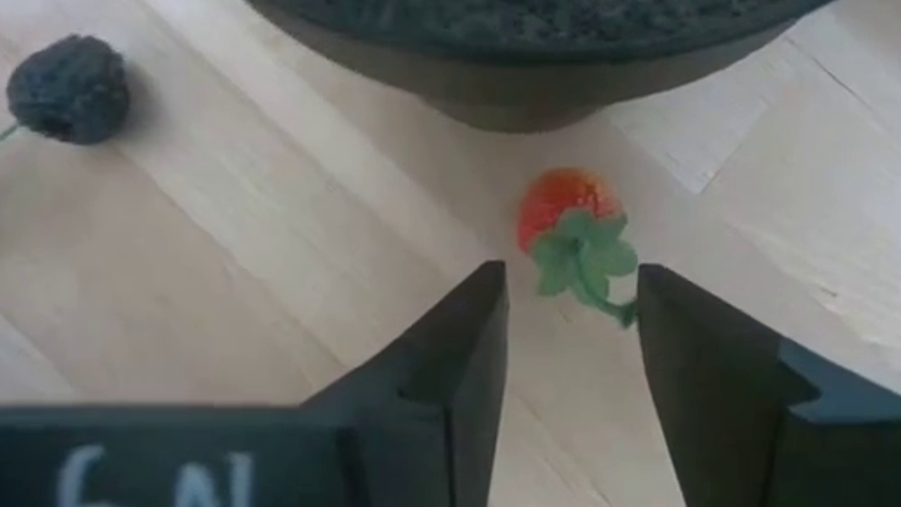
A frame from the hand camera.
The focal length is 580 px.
How much space is there between your fingertips and the small strawberry at column 569, row 219? Round it. Tell me briefly.
=> 1 in from the fingertips.
gripper axis vs the dark berry at column 68, row 89: inside 2 in? (yes/no)
=> no
